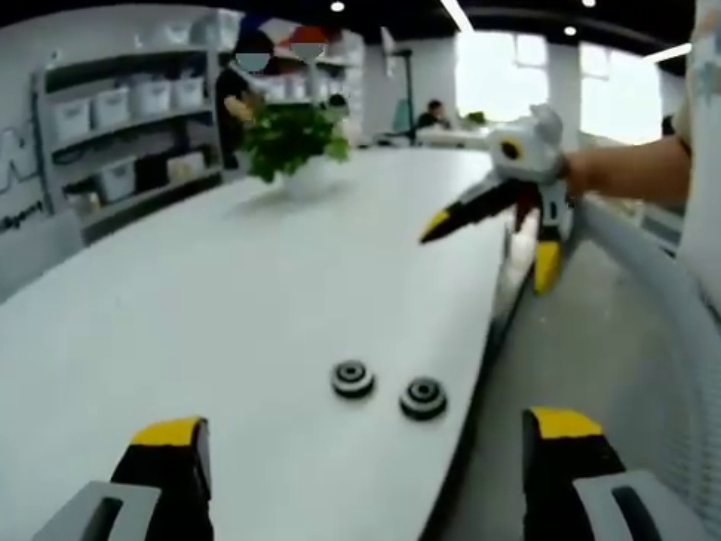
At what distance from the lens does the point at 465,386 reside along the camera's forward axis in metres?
0.292

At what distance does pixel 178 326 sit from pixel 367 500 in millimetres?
356

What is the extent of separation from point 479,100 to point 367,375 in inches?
192.42

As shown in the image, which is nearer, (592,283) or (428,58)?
(592,283)

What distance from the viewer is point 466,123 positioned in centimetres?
360.8

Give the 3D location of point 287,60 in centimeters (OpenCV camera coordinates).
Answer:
(-75.9, -218.2, 269.4)

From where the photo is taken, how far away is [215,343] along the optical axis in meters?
0.373

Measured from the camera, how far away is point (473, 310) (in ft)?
1.307

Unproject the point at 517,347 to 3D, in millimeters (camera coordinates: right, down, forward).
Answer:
(175, 86, 317)

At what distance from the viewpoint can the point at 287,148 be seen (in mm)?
821

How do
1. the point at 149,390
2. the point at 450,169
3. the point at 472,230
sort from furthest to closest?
the point at 450,169 → the point at 472,230 → the point at 149,390

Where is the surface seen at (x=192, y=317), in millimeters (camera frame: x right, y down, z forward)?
(-253, 71, 424)

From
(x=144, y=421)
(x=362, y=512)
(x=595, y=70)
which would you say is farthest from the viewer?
(x=595, y=70)

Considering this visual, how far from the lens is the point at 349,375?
29.4 cm

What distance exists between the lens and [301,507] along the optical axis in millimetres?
193

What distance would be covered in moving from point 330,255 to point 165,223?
689 millimetres

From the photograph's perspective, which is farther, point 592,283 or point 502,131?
point 502,131

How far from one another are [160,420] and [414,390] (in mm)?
267

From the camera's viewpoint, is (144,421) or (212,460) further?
(144,421)

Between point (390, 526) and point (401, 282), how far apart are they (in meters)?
0.344

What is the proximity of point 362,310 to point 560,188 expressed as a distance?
0.286 meters

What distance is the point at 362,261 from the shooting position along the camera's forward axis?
21.33 inches

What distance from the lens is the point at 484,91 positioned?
12.846ft
